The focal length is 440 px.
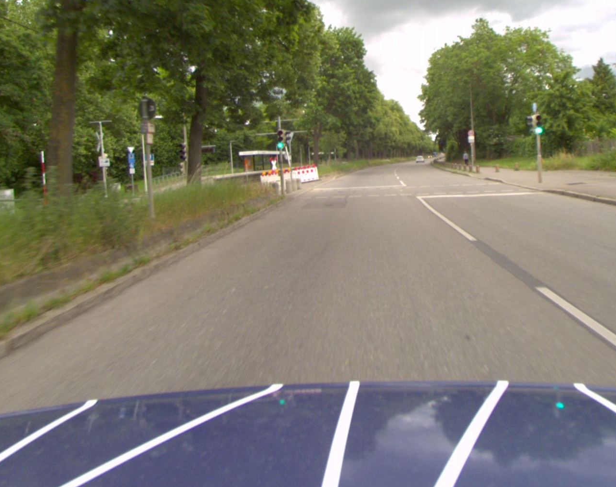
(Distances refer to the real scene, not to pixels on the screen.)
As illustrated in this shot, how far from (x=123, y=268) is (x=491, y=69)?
45682 mm

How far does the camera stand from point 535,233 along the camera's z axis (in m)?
8.99

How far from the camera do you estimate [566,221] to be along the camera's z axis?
1030cm

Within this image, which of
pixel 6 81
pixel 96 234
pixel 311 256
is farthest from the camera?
pixel 6 81

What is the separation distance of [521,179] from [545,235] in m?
16.8

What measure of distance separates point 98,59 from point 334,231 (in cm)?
875

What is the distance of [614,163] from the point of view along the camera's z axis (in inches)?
909

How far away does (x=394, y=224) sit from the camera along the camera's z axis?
11.5m

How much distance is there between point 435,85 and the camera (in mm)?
60918

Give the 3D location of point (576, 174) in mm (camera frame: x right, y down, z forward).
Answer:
(15603, -3838, 23438)

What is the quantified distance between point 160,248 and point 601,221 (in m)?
9.84

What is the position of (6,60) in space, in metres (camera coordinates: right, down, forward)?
(-19.25, -11.90, 29.01)

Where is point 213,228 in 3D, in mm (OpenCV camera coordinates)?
(-2057, -400, 10299)

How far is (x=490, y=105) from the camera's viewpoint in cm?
4836

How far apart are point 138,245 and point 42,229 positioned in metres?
2.10

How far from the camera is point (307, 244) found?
9.10 metres

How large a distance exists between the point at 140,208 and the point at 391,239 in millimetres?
5235

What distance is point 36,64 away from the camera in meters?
28.6

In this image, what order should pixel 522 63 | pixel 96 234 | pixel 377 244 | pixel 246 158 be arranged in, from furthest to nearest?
pixel 246 158 → pixel 522 63 → pixel 377 244 → pixel 96 234

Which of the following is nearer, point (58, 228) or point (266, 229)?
point (58, 228)

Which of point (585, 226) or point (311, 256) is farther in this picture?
point (585, 226)

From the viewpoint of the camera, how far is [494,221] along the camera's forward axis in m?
10.9

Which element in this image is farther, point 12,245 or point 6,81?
point 6,81
